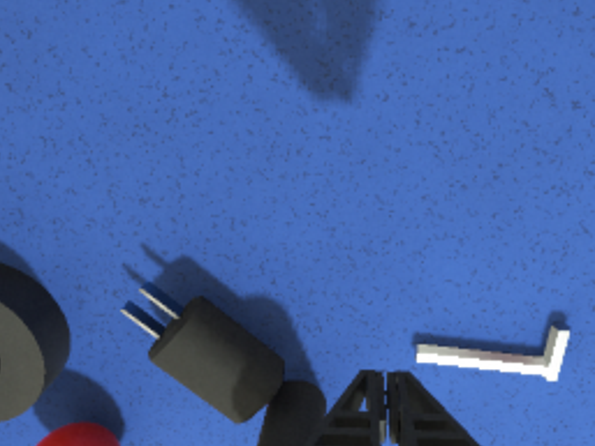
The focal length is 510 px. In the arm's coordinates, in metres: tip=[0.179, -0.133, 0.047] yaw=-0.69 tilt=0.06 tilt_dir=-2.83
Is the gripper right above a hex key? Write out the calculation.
Hex key: pixel (503, 359)
Spot straight below the gripper: (380, 249)
Error right in the picture ≈ 0.052 m
Error up in the picture ≈ -0.044 m
Picture right, in the arm's axes = (cos(yaw), sin(yaw)) = (cos(-0.69), sin(-0.69)) = (0.771, -0.637)
Picture up, in the arm's axes = (-sin(yaw), cos(yaw)) = (0.637, 0.771)
Move = error right × picture right + error up × picture up = 0.052 × (0.771, -0.637) + (-0.044) × (0.637, 0.771) = (0.012, -0.067) m
Target = tip + move = (0.179, -0.133) + (0.012, -0.067) = (0.191, -0.200) m
Distance to move = √(0.012² + (-0.067)²) = 0.068 m
Lined up (within 0.02 m)? 0.068 ≥ 0.02, so no
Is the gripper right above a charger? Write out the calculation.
Charger: pixel (211, 354)
Spot straight below the gripper: (380, 249)
Error right in the picture ≈ -0.063 m
Error up in the picture ≈ -0.035 m
Picture right, in the arm's axes = (cos(yaw), sin(yaw)) = (cos(-0.69), sin(-0.69)) = (0.771, -0.637)
Picture up, in the arm's axes = (-sin(yaw), cos(yaw)) = (0.637, 0.771)
Move = error right × picture right + error up × picture up = -0.063 × (0.771, -0.637) + (-0.035) × (0.637, 0.771) = (-0.071, 0.013) m
Target = tip + move = (0.179, -0.133) + (-0.071, 0.013) = (0.108, -0.120) m
Distance to move = √((-0.071)² + 0.013²) = 0.072 m
Lined up (within 0.02 m)? 0.072 ≥ 0.02, so no
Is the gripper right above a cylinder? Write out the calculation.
Cylinder: pixel (281, 437)
Spot straight below the gripper: (380, 249)
Error right in the picture ≈ -0.035 m
Error up in the picture ≈ -0.065 m
Picture right, in the arm's axes = (cos(yaw), sin(yaw)) = (cos(-0.69), sin(-0.69)) = (0.771, -0.637)
Picture up, in the arm's axes = (-sin(yaw), cos(yaw)) = (0.637, 0.771)
Move = error right × picture right + error up × picture up = -0.035 × (0.771, -0.637) + (-0.065) × (0.637, 0.771) = (-0.068, -0.028) m
Target = tip + move = (0.179, -0.133) + (-0.068, -0.028) = (0.111, -0.161) m
Distance to move = √((-0.068)² + (-0.028)²) = 0.074 m
Lined up (within 0.02 m)? 0.074 ≥ 0.02, so no
